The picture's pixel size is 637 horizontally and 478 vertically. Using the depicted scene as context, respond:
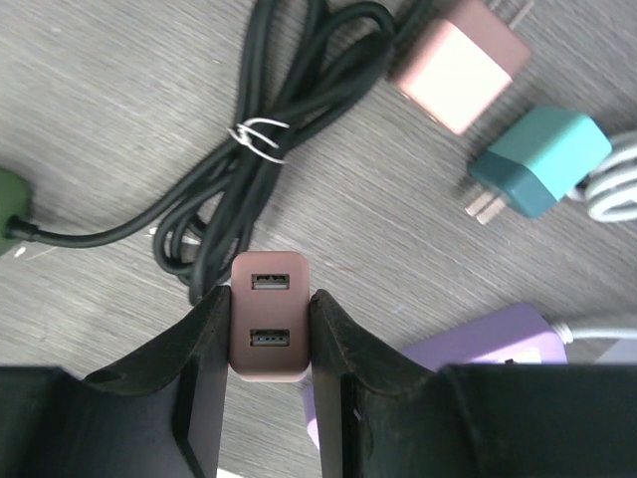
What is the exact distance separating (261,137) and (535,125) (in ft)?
0.417

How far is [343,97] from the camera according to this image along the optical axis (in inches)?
6.92

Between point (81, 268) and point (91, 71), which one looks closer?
point (91, 71)

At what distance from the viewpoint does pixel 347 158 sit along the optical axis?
227 millimetres

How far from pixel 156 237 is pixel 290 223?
0.072m

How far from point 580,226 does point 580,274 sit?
0.106 feet

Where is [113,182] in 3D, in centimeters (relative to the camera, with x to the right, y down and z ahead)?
(-10.8, -3.0, 21.8)

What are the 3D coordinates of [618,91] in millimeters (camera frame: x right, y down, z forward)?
(148, -73, 228)

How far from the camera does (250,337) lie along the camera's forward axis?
0.431ft

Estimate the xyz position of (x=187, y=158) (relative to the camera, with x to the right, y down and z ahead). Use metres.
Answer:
(-0.068, -0.041, 0.218)

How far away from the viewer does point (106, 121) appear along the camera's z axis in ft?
0.675

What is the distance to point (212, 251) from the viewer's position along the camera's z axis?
0.216 m

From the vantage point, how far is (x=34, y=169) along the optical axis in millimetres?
211

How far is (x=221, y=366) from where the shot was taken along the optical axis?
0.354ft

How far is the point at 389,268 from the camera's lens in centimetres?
25.7

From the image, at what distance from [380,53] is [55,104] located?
0.156 metres

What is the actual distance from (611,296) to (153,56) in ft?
0.974

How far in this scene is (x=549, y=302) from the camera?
27.8 cm

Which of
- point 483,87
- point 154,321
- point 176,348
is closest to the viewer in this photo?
point 176,348

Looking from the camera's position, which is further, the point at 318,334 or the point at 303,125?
the point at 303,125

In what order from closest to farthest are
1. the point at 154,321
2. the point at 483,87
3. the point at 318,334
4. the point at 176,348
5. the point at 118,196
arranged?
the point at 176,348 → the point at 318,334 → the point at 483,87 → the point at 118,196 → the point at 154,321

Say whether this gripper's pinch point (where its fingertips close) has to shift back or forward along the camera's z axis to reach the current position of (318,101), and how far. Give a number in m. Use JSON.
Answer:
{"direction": "forward", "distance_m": 0.023}

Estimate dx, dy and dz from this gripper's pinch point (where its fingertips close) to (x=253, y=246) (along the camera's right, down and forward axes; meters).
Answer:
(-0.020, -0.016, 0.093)

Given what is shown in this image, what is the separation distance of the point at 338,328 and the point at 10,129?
7.96 inches

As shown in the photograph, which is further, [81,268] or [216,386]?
[81,268]

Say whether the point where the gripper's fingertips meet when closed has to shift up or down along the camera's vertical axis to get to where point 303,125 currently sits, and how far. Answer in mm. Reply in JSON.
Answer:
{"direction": "up", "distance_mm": 70}

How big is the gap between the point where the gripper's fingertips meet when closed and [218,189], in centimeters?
7.9
